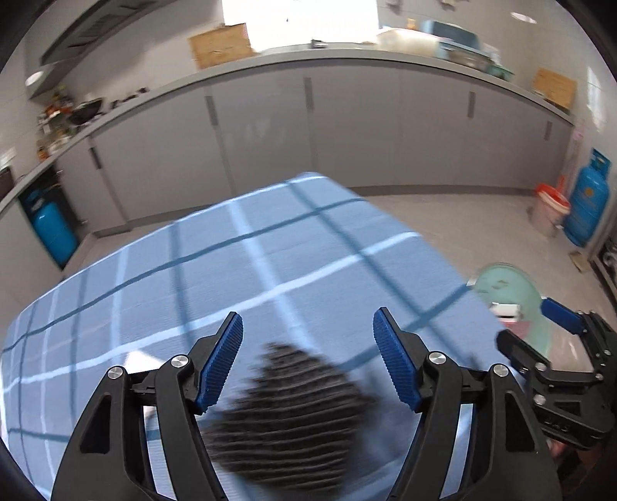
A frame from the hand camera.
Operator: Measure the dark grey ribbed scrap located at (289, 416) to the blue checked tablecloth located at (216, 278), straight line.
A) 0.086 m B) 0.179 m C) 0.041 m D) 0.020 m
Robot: B
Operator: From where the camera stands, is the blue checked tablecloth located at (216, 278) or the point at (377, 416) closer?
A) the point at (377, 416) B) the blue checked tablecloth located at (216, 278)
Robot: A
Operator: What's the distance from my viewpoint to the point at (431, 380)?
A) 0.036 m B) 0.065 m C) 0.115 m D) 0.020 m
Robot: B
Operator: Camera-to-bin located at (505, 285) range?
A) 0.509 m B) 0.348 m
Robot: B
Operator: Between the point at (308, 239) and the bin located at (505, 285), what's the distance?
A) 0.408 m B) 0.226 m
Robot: A
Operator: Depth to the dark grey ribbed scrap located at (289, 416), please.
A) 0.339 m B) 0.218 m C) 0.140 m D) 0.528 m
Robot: C
